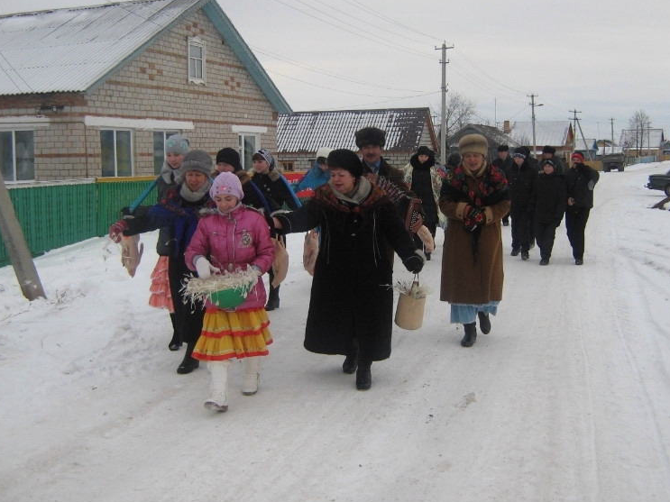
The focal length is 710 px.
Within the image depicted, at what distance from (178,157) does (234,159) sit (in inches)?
26.7

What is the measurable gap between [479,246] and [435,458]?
2805 mm

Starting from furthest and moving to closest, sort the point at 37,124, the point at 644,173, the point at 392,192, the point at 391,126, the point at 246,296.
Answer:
the point at 644,173 > the point at 391,126 > the point at 37,124 > the point at 392,192 > the point at 246,296

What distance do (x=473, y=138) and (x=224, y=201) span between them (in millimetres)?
2547

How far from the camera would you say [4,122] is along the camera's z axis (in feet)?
56.5

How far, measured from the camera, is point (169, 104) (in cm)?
1938

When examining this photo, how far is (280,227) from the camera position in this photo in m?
5.18

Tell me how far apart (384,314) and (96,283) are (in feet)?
14.2

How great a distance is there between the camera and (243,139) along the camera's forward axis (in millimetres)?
22827

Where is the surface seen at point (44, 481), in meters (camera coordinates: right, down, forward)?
(-1.56, 1.24, 3.79)

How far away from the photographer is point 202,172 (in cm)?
536

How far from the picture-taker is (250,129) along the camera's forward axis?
22.8m

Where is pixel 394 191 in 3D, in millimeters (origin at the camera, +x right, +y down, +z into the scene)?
(474, -474, 5657)

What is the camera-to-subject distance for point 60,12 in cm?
2156

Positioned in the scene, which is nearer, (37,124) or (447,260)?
(447,260)

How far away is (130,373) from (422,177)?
20.5 ft

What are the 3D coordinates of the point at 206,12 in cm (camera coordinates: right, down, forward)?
(-372, -689, 2054)

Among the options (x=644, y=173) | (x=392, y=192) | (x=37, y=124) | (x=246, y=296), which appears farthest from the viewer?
(x=644, y=173)

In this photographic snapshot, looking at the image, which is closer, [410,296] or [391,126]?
[410,296]

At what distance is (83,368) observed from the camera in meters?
5.58

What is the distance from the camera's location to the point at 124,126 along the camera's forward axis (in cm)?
1792

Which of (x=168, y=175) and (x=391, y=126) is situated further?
(x=391, y=126)

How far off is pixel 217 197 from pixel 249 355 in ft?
3.65
